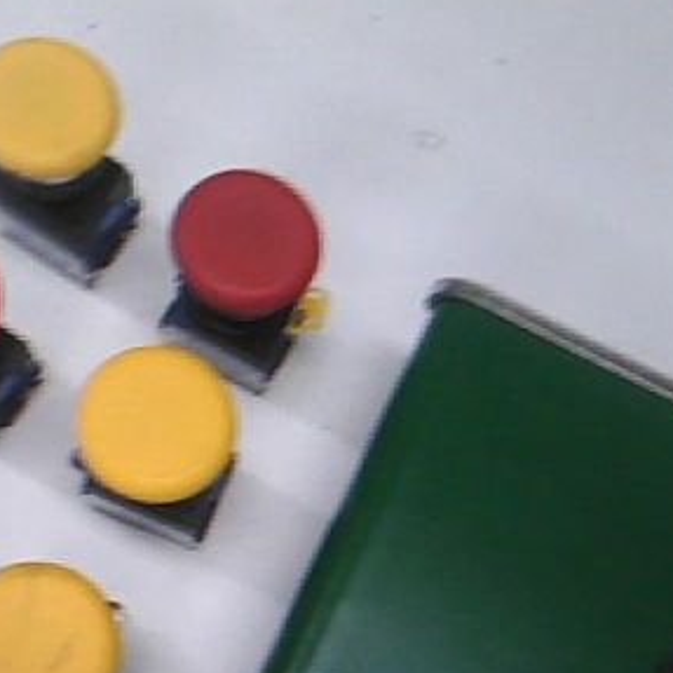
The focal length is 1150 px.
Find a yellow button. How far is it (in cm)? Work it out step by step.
Location: (45, 109)
Edges: (43, 38), (43, 177)
Span in pixels = 177 - 38 = 139 px
Actual span: about 3.7 cm
Distance from the camera = focal length * actual span / span in pixels = 1150 * 3.7 / 139 = 30.6 cm
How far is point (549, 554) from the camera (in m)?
0.280
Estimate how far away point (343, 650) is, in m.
0.268
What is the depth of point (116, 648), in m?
0.260
